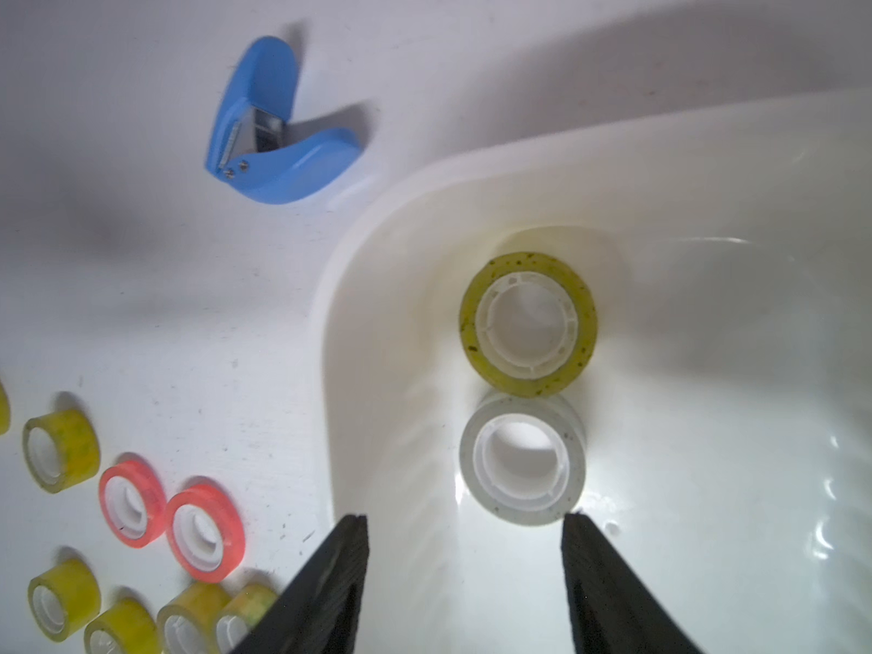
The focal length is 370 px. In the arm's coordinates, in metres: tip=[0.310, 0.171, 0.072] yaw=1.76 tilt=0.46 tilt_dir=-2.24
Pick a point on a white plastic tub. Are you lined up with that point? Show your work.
White plastic tub: at (770, 235)
Going straight down, the gripper lands at: (506, 437)
Offset right in the picture ≈ 0.083 m
Offset up in the picture ≈ 0.075 m
Picture right, in the arm's axes = (cos(yaw), sin(yaw)) = (cos(1.76), sin(1.76)) = (-0.188, 0.982)
Picture up, in the arm's axes = (-sin(yaw), cos(yaw)) = (-0.982, -0.188)
Move = offset right × picture right + offset up × picture up = 0.083 × (-0.188, 0.982) + 0.075 × (-0.982, -0.188) = (-0.089, 0.067) m
Goal = tip + move = (0.310, 0.171) + (-0.089, 0.067) = (0.221, 0.238) m
Length of the move = √((-0.089)² + 0.067²) = 0.111 m
Lined up (within 0.02 m)? 0.111 ≥ 0.02, so no
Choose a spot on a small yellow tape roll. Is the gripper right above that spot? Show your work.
Small yellow tape roll: at (62, 591)
Going straight down, the gripper lands at: (506, 437)
Offset right in the picture ≈ -0.309 m
Offset up in the picture ≈ -0.145 m
Picture right, in the arm's axes = (cos(yaw), sin(yaw)) = (cos(1.76), sin(1.76)) = (-0.188, 0.982)
Picture up, in the arm's axes = (-sin(yaw), cos(yaw)) = (-0.982, -0.188)
Move = offset right × picture right + offset up × picture up = -0.309 × (-0.188, 0.982) + (-0.145) × (-0.982, -0.188) = (0.200, -0.276) m
Goal = tip + move = (0.310, 0.171) + (0.200, -0.276) = (0.510, -0.105) m
Length of the move = √(0.200² + (-0.276)²) = 0.341 m
Lined up (within 0.02 m)? 0.341 ≥ 0.02, so no
